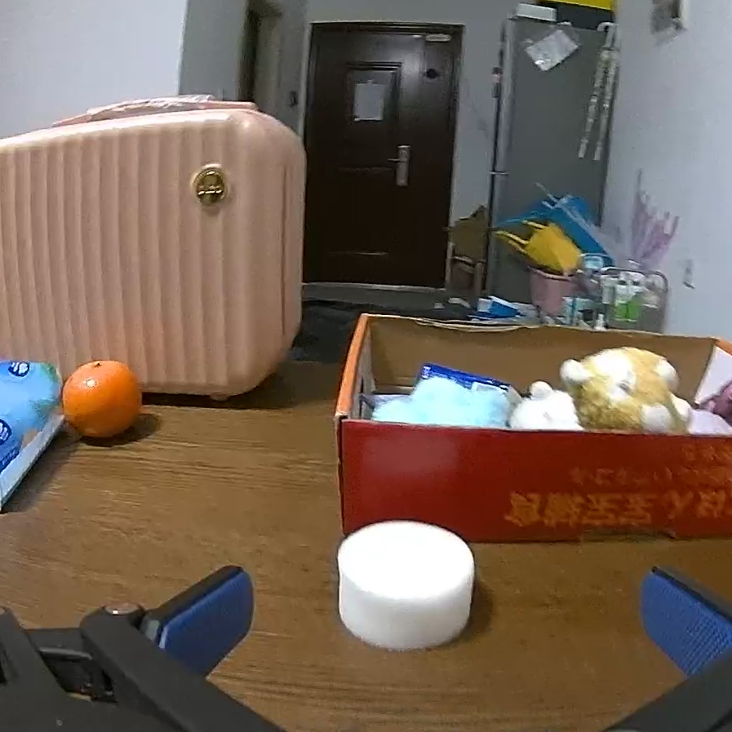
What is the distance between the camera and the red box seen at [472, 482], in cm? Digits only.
31.2
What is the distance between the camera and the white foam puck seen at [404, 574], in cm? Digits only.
25.1
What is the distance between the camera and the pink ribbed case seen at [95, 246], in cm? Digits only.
41.5
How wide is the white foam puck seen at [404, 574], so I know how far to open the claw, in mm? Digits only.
56
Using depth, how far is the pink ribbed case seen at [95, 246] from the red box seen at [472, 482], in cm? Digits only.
35.5
